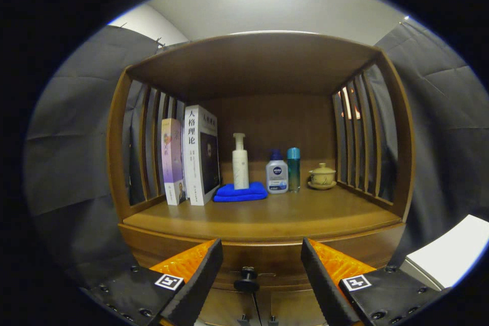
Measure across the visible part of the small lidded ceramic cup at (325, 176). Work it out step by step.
Actual size ≈ 7.8 cm
Edges: (308, 176), (335, 176)
Size in pixels = 335 − 308 = 27 px
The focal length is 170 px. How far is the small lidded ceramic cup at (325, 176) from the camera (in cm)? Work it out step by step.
Distance from the camera = focal length × actual size / size in pixels = 170 × 7.8 / 27 = 49.1 cm
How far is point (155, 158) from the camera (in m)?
0.36
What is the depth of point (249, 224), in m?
0.26
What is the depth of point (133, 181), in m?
0.63
